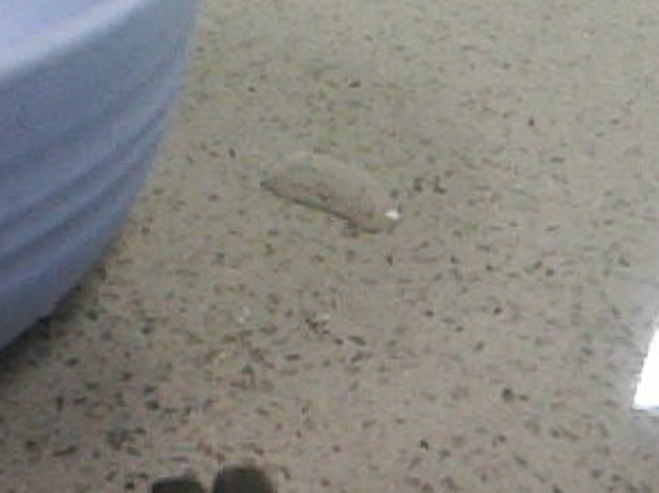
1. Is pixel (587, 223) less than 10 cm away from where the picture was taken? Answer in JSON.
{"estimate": false}
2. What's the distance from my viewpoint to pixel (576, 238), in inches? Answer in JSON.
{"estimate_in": 8.8}
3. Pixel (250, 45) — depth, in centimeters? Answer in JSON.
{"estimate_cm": 28.4}
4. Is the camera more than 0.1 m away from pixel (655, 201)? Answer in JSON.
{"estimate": true}
